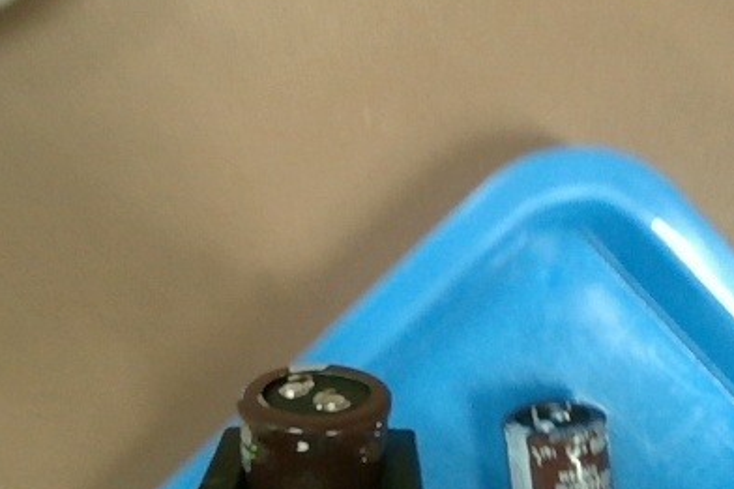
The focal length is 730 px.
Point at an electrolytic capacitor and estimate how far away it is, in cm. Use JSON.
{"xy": [558, 463], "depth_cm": 20.1}
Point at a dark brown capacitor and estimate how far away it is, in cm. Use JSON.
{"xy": [313, 422], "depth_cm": 12.6}
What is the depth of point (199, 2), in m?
0.224
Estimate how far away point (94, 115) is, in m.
0.228
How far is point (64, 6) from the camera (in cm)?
22.6
